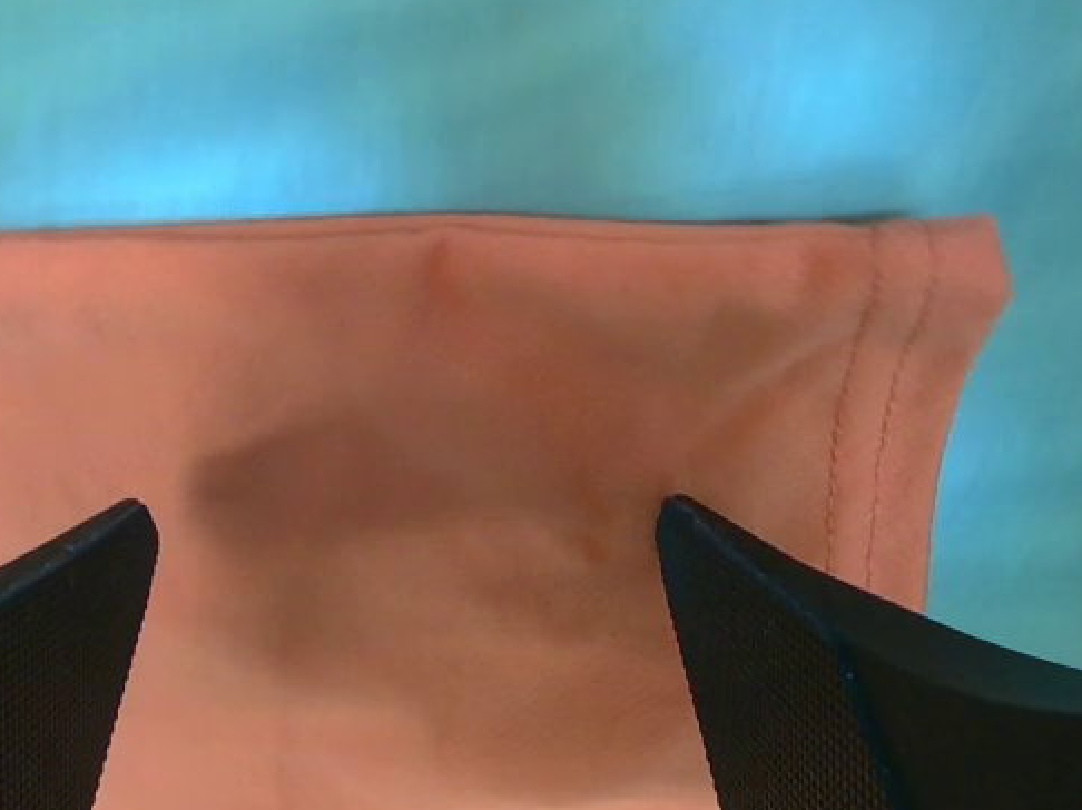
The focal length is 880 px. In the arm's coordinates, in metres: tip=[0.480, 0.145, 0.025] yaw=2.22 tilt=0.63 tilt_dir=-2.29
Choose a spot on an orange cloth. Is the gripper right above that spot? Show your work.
Orange cloth: at (401, 437)
Going straight down, the gripper lands at: (409, 499)
Offset right in the image ≈ -0.001 m
Offset up in the image ≈ 0.012 m
Image right, in the arm's axes = (cos(yaw), sin(yaw)) = (cos(2.22), sin(2.22)) = (-0.605, 0.797)
Image up, in the arm's axes = (-sin(yaw), cos(yaw)) = (-0.797, -0.605)
Move = offset right × image right + offset up × image up = -0.001 × (-0.605, 0.797) + 0.012 × (-0.797, -0.605) = (-0.009, -0.008) m
Target = tip + move = (0.480, 0.145) + (-0.009, -0.008) = (0.471, 0.137) m
Distance to move = √((-0.009)² + (-0.008)²) = 0.012 m
Lined up (within 0.02 m)? 0.012 < 0.02, so yes
